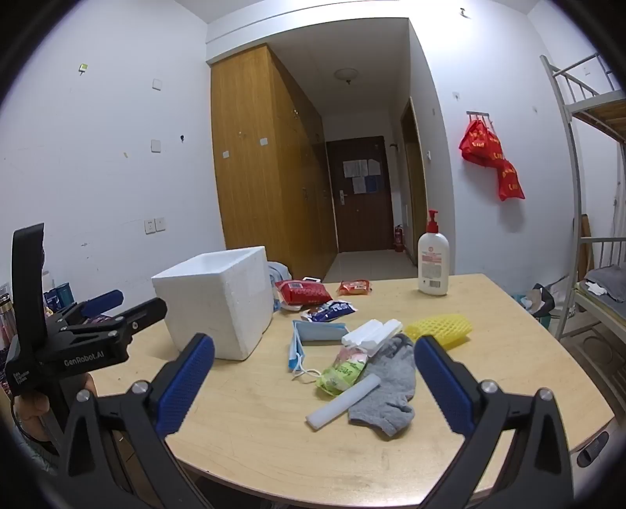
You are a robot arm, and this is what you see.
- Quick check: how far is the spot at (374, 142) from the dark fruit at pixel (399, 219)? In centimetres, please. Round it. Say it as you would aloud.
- not in view
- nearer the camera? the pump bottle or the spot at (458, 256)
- the pump bottle
